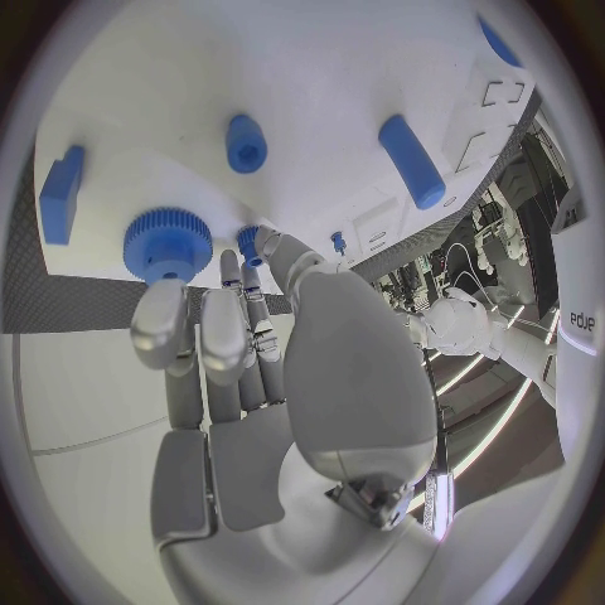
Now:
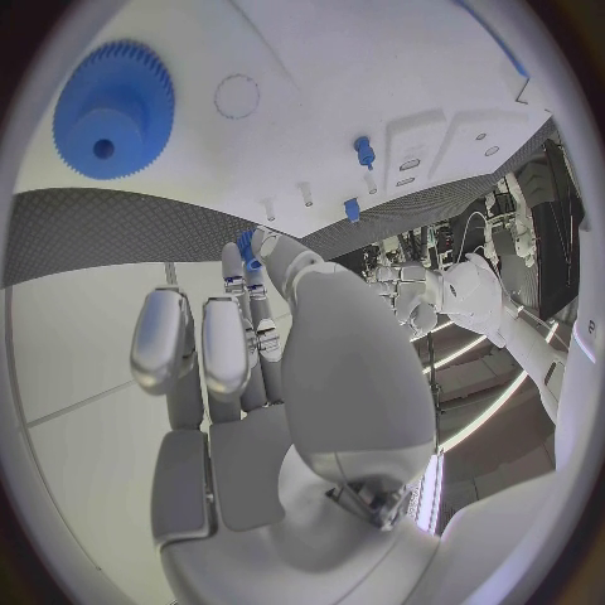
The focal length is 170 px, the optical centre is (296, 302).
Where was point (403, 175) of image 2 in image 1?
[374, 243]
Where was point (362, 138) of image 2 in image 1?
[336, 233]
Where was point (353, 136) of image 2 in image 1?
[330, 232]
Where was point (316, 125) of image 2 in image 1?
[301, 236]
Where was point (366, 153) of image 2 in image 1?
[339, 244]
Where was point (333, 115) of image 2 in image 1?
[312, 229]
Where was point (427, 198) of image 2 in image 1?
[405, 245]
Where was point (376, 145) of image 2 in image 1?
[347, 235]
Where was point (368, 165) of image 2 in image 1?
[341, 252]
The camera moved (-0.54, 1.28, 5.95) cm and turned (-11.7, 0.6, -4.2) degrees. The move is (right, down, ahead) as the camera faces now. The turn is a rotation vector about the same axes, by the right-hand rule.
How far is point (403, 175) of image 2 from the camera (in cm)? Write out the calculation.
Same point in image 1: (374, 243)
Lens distortion: too large to triangulate
Estimated depth: about 15.7 cm
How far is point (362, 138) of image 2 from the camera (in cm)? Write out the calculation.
Same point in image 1: (336, 233)
Lens distortion: too large to triangulate
Estimated depth: about 10.8 cm
